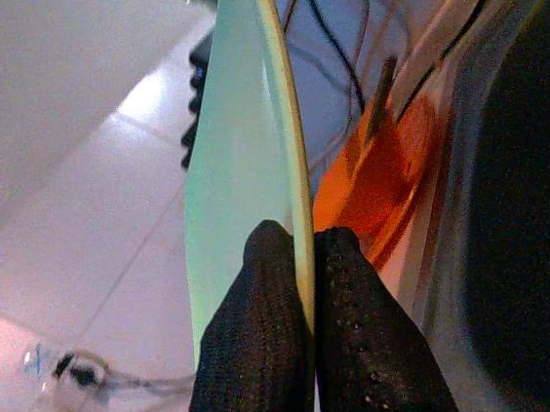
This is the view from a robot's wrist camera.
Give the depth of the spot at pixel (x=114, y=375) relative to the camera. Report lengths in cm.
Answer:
74.1 centimeters
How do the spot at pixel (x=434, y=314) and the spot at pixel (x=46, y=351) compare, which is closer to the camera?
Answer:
the spot at pixel (x=434, y=314)
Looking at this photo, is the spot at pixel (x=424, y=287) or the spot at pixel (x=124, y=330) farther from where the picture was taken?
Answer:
the spot at pixel (x=124, y=330)
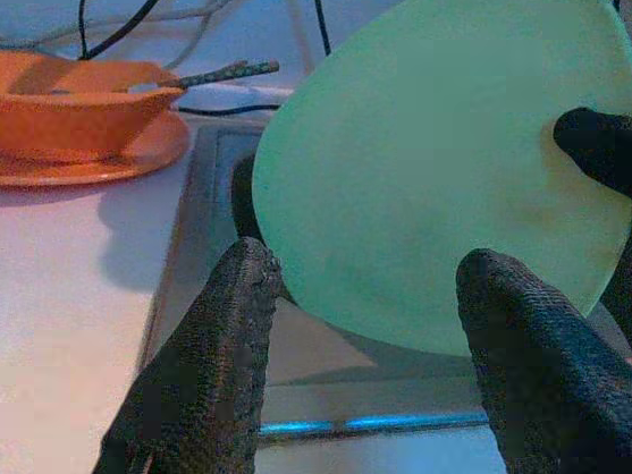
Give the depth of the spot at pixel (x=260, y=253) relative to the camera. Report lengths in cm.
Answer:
9.8 centimeters
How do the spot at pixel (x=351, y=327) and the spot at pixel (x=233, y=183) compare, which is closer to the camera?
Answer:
the spot at pixel (x=351, y=327)
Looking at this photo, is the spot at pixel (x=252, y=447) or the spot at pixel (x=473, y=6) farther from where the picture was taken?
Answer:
the spot at pixel (x=473, y=6)
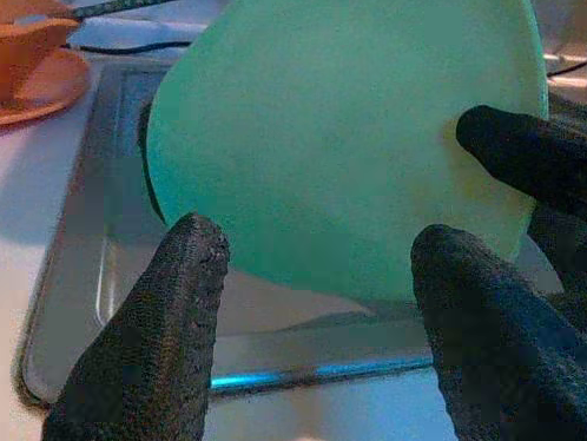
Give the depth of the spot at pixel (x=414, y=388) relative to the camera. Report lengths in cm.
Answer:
14.9 centimeters
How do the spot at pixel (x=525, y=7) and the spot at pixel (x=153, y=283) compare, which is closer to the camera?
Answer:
the spot at pixel (x=153, y=283)
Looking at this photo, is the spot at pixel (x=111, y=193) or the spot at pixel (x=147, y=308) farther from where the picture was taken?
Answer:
the spot at pixel (x=111, y=193)
